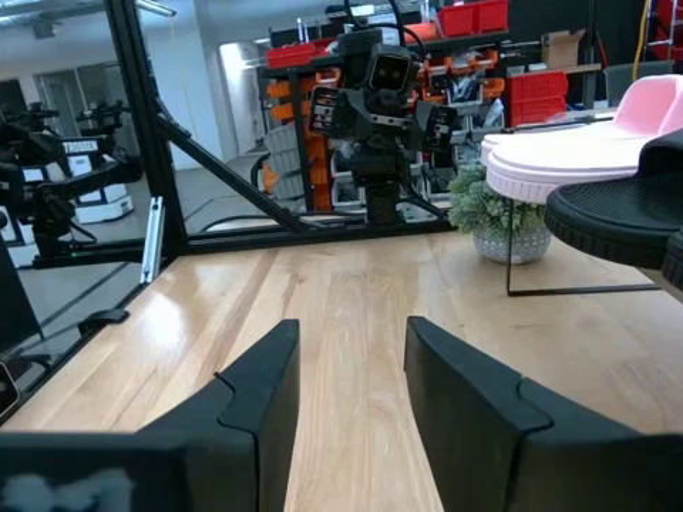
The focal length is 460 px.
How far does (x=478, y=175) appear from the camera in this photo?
57.1 centimetres

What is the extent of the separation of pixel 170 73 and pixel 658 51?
447.5cm

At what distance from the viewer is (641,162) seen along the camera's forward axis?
26.0cm

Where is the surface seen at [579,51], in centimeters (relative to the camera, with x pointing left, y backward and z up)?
(-192.3, -386.5, 165.6)

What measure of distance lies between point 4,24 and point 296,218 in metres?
4.83

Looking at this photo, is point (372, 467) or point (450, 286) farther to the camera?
point (450, 286)

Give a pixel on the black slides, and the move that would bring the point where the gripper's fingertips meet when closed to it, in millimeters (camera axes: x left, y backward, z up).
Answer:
(673, 206), offset (-146, -106, 41)

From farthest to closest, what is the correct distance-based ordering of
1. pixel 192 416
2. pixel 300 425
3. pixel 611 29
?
pixel 611 29 > pixel 300 425 > pixel 192 416

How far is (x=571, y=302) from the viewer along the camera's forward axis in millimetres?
490

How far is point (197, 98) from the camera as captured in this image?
4753 mm

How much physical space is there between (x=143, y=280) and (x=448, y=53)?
1.86 m

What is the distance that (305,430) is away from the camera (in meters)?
0.35

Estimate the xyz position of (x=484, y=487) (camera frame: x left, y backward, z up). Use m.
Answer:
(-0.021, -0.069, -0.034)

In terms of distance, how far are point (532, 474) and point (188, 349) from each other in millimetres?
466

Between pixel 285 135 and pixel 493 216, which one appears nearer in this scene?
pixel 493 216

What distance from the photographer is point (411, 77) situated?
58.1 cm

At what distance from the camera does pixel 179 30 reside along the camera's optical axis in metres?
4.59

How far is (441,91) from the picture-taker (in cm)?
213.4
